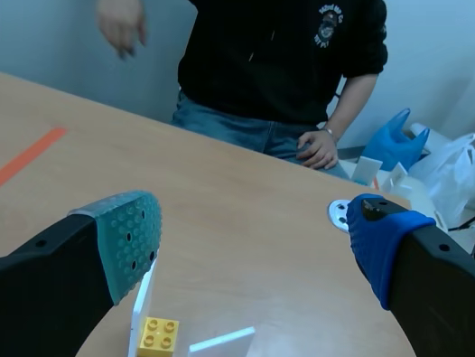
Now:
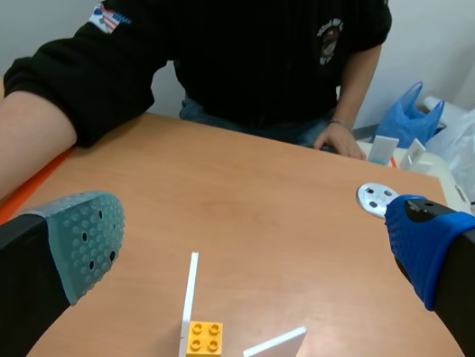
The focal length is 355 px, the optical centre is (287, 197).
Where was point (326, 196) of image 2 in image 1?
[298, 209]
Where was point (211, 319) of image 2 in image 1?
[168, 317]
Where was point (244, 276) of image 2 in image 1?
[207, 278]
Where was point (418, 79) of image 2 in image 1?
[407, 105]
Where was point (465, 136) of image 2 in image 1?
[447, 164]
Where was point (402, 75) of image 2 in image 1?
[391, 100]
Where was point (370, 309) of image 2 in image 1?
[327, 320]
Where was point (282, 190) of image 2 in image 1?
[255, 199]
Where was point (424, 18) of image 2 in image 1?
[416, 48]
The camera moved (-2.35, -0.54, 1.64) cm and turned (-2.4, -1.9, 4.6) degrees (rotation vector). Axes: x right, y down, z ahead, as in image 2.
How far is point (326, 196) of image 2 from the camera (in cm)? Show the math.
Same point in image 1: (298, 209)
Lens distortion: small
Without the rotation = (298, 209) rotated by (2.4, 1.9, -4.6) degrees = (310, 193)
Parallax in x = 310 - 326 = -16 px
Pixels from centre = 310 - 287 = 23 px
Depth = (focal length × move right - pixels from centre × move ahead) / parallax = (355 × (-2.35) - 23 × 1.64) / (-16) = (-834.25 - 37.72) / (-16) = -871.97 / (-16) = 54.5 cm
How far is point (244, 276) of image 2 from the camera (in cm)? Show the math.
Same point in image 1: (207, 278)
Lens distortion: small
Without the rotation = (207, 278) rotated by (2.4, 1.9, -4.6) degrees = (226, 268)
Parallax in x = 226 - 244 = -18 px
Pixels from centre = 226 - 287 = -61 px
Depth = (focal length × move right - pixels from centre × move ahead) / parallax = (355 × (-2.35) - (-61) × 1.64) / (-18) = (-834.25 - (-100.04)) / (-18) = -734.21 / (-18) = 40.8 cm
